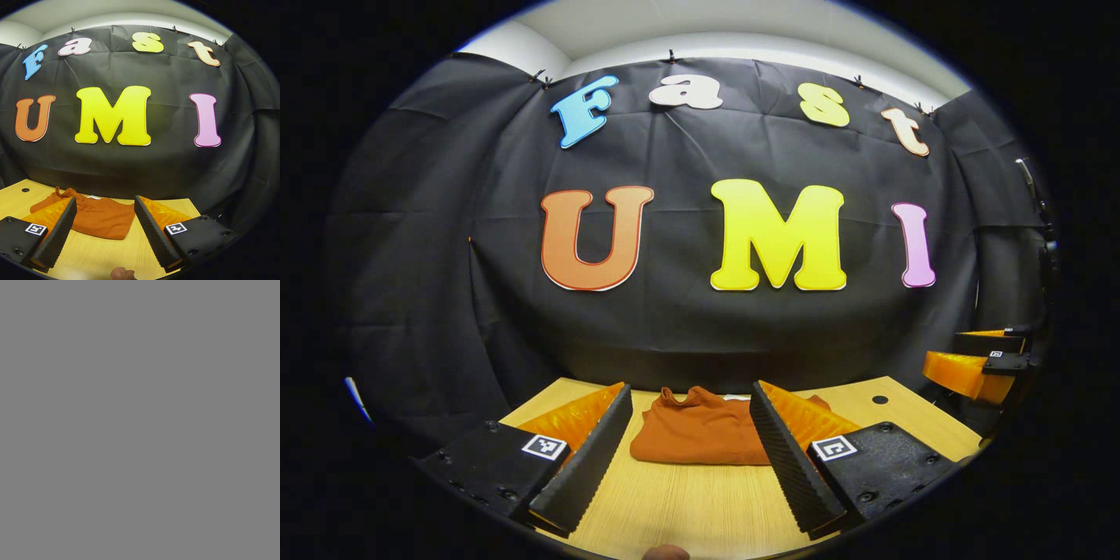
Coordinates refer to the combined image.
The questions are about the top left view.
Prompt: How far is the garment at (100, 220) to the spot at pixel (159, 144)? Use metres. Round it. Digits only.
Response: 0.43

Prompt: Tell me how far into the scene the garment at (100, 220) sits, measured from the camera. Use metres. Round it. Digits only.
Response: 0.36

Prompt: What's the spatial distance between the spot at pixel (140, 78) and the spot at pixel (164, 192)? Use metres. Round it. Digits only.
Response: 0.67

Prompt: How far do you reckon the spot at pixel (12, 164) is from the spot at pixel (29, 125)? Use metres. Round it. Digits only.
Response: 0.43

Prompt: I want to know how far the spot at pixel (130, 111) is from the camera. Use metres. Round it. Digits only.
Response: 0.55

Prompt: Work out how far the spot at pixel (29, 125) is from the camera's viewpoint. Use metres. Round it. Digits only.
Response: 0.48

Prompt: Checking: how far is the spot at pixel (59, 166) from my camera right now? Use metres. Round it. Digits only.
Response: 0.52

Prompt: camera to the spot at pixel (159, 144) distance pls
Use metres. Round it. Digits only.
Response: 0.56

